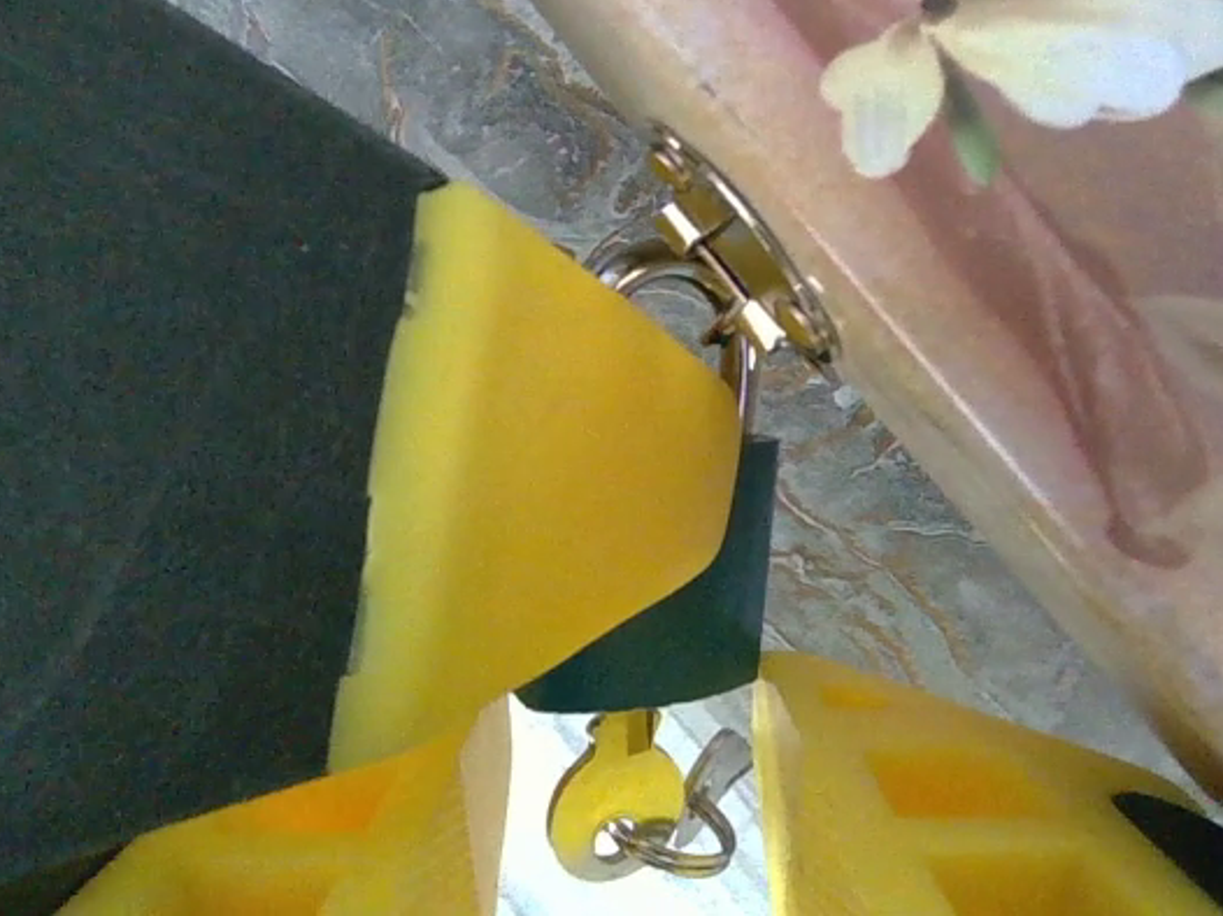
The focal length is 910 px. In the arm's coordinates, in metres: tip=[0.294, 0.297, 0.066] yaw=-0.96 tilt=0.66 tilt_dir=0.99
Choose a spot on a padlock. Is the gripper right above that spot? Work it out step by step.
Padlock: at (661, 649)
Where the gripper would land: (631, 702)
Error right in the image ≈ 0.005 m
Error up in the image ≈ 0.007 m
Image right, in the arm's axes = (cos(yaw), sin(yaw)) = (cos(-0.96), sin(-0.96)) = (0.574, -0.819)
Image up, in the arm's axes = (-sin(yaw), cos(yaw)) = (0.819, 0.574)
Move = error right × image right + error up × image up = 0.005 × (0.574, -0.819) + 0.007 × (0.819, 0.574) = (0.009, 0.000) m
Target = tip + move = (0.294, 0.297) + (0.009, 0.000) = (0.303, 0.297) m
Length of the move = √(0.009² + 0.000²) = 0.009 m
Lined up (within 0.02 m)? 0.009 < 0.02, so yes
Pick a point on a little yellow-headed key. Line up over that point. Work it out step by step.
Little yellow-headed key: at (614, 796)
Where the gripper would land: (631, 702)
Error right in the image ≈ -0.004 m
Error up in the image ≈ -0.012 m
Image right, in the arm's axes = (cos(yaw), sin(yaw)) = (cos(-0.96), sin(-0.96)) = (0.574, -0.819)
Image up, in the arm's axes = (-sin(yaw), cos(yaw)) = (0.819, 0.574)
Move = error right × image right + error up × image up = -0.004 × (0.574, -0.819) + (-0.012) × (0.819, 0.574) = (-0.012, -0.004) m
Target = tip + move = (0.294, 0.297) + (-0.012, -0.004) = (0.282, 0.293) m
Length of the move = √((-0.012)² + (-0.004)²) = 0.013 m
Lined up before moving (within 0.02 m)? 0.013 < 0.02, so yes
